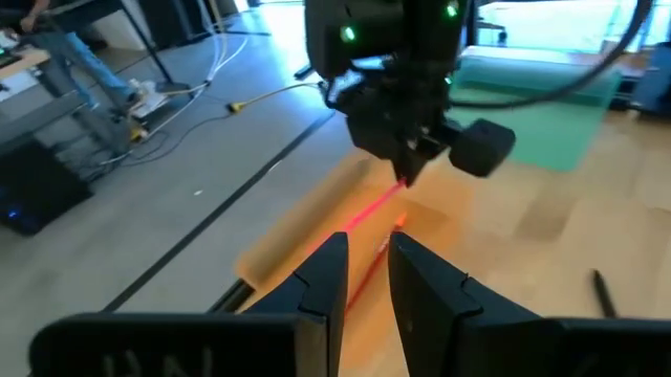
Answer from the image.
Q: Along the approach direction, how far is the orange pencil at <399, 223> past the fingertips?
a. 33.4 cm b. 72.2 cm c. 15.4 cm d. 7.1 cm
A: a
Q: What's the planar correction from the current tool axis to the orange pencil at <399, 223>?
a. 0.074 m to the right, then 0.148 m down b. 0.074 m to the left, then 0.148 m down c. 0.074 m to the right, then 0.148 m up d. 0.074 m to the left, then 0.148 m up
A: a
